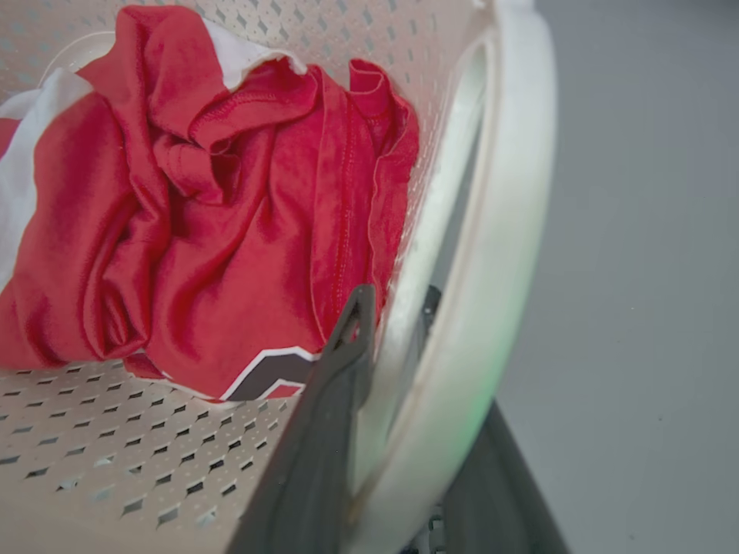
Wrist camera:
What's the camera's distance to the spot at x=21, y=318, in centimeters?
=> Approx. 17 centimeters.
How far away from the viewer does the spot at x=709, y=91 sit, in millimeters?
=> Approx. 390 millimeters.
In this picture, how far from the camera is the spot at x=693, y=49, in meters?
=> Approx. 0.39 meters.
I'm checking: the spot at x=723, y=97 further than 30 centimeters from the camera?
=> Yep.
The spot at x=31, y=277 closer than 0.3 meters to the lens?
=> Yep.
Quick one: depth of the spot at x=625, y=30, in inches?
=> Approx. 16 inches.
